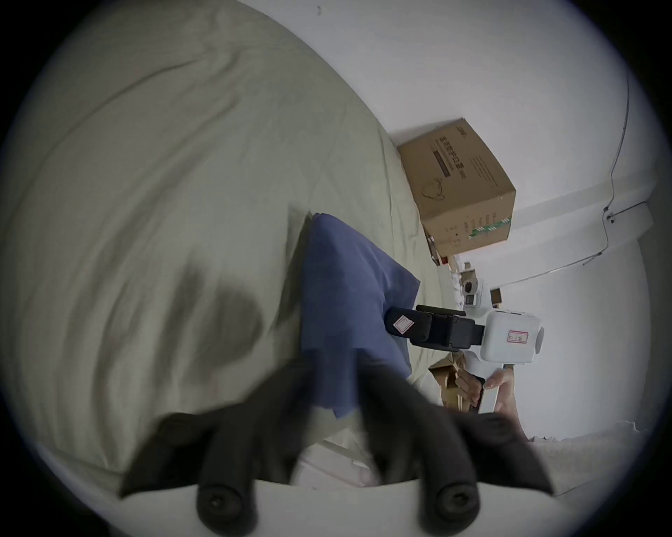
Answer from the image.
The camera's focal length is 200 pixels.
In this image, which is closer: the spot at pixel <366, 160> or the spot at pixel <301, 202>? -> spot at pixel <301, 202>
I want to know how far the spot at pixel <346, 285> is from the camera. (Unit: metres) Roughly is fine. Digits only. -> 0.16
Could you estimate how far the spot at pixel <219, 343> is from the camera, in metres? Roughly is fine. Digits only. -> 0.11
